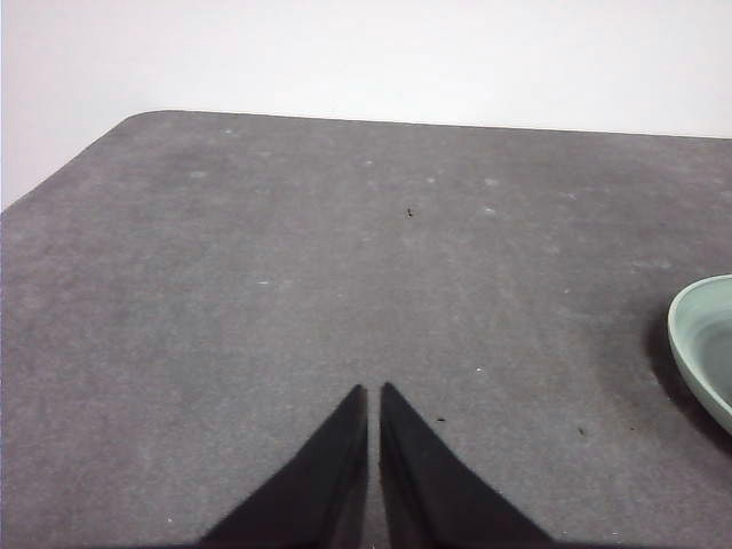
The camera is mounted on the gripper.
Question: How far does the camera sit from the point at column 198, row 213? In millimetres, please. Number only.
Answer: 445

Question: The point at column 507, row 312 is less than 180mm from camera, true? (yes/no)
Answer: No.

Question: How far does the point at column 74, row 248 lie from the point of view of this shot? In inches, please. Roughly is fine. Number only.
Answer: 15

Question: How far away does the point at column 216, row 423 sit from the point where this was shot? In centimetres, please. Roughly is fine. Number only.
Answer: 26

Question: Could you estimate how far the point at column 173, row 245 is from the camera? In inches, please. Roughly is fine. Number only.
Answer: 16

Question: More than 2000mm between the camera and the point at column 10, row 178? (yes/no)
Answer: No.

